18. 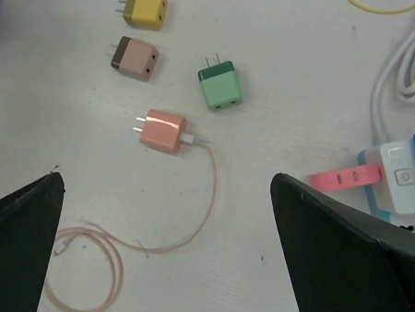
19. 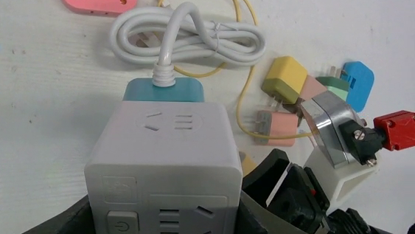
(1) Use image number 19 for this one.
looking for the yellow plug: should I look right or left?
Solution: right
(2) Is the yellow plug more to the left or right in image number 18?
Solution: left
